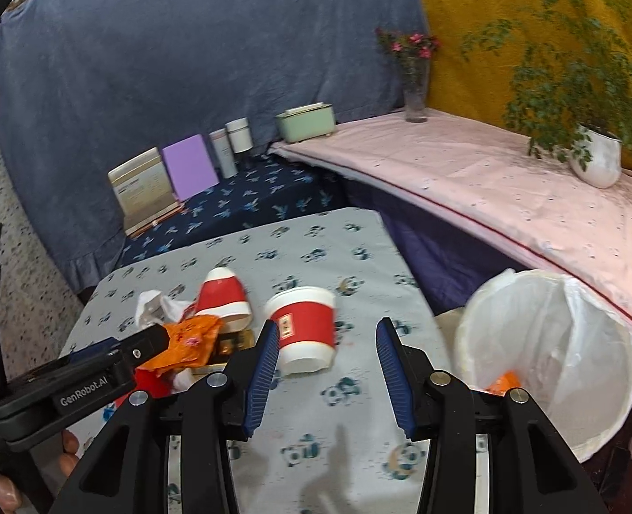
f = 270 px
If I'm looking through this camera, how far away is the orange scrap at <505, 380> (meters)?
0.356
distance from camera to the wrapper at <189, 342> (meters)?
0.243
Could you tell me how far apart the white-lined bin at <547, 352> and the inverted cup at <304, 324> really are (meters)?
0.373
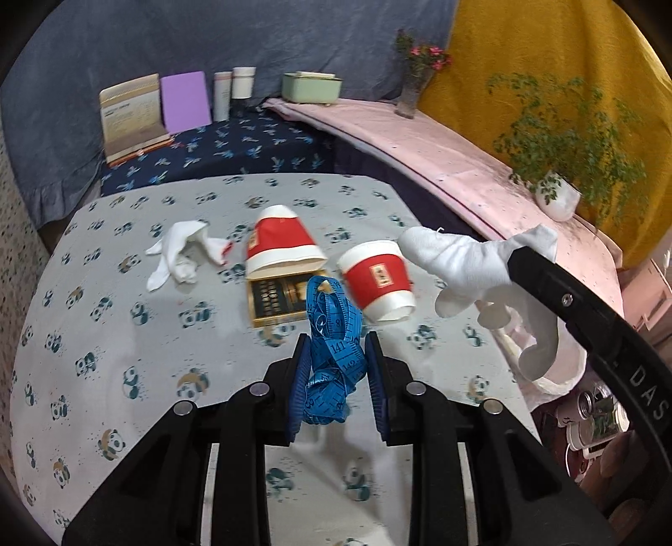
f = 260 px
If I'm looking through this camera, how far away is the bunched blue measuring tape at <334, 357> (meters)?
0.104
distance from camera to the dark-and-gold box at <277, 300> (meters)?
0.260
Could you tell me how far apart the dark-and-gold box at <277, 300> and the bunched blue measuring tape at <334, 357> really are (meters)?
0.167
